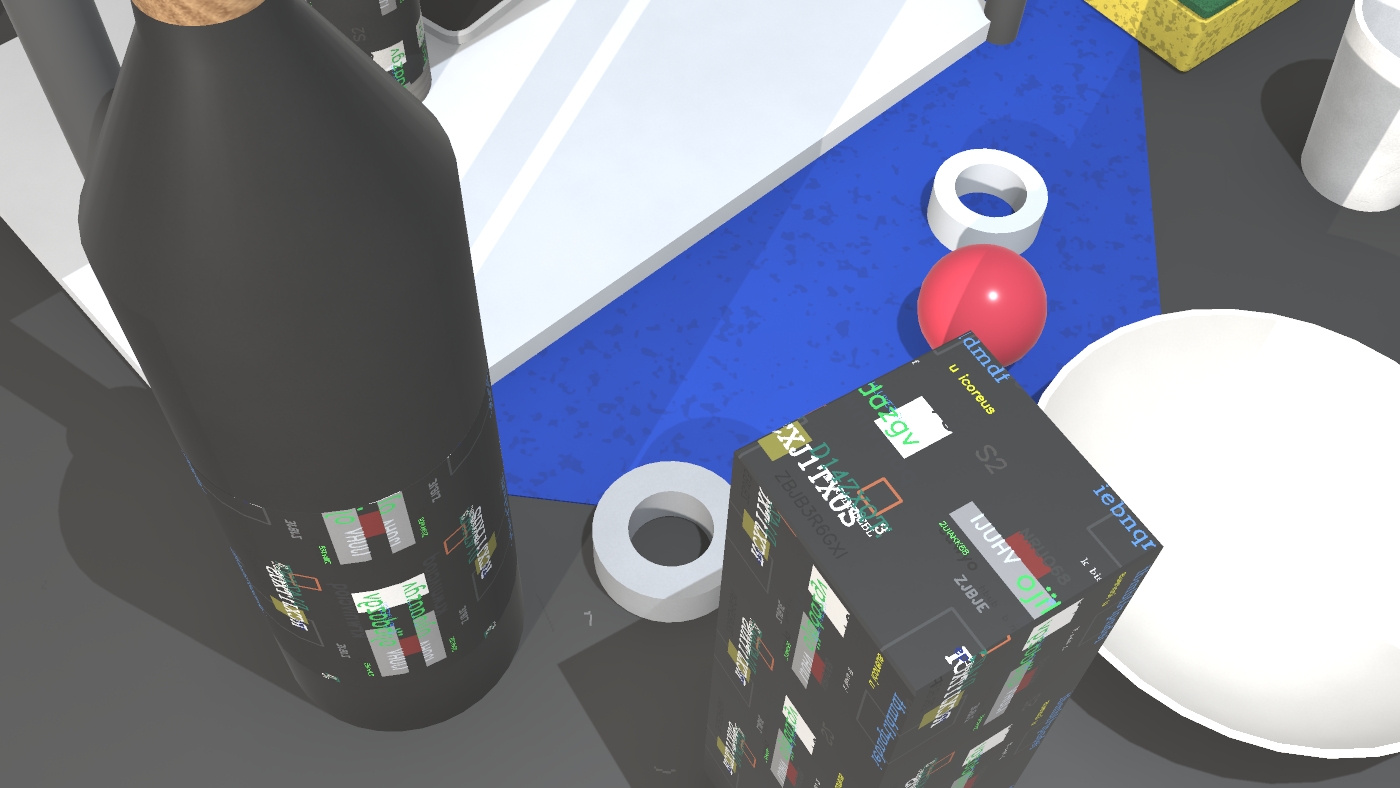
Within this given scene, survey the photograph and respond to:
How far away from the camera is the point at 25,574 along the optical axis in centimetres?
53.6

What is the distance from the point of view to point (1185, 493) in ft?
1.861

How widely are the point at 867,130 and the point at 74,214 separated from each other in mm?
358

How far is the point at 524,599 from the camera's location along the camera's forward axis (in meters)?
0.537

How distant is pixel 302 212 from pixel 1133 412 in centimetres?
37.5

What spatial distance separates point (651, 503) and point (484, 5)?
28.3cm

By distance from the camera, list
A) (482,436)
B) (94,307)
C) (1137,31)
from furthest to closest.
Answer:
(1137,31), (94,307), (482,436)

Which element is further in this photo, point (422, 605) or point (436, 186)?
point (422, 605)

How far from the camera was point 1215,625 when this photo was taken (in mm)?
535

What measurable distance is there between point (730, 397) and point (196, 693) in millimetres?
233

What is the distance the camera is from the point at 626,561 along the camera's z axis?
525 mm

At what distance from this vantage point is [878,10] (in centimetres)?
71.1

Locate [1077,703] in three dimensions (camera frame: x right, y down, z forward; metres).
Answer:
(0.137, 0.112, 0.521)

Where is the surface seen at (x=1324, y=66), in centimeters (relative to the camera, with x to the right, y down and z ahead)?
(31.2, -16.4, 71.8)

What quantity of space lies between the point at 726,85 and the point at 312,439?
377mm

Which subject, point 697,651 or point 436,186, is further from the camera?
point 697,651

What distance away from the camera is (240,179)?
0.299 meters

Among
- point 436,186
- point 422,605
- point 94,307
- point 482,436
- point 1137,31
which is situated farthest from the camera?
point 1137,31

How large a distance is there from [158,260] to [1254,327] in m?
0.428

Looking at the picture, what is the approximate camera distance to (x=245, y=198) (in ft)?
0.987

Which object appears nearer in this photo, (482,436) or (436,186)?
(436,186)

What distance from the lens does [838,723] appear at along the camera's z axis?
350 millimetres

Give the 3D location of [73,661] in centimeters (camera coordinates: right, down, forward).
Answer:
(-22.6, 9.6, 51.8)
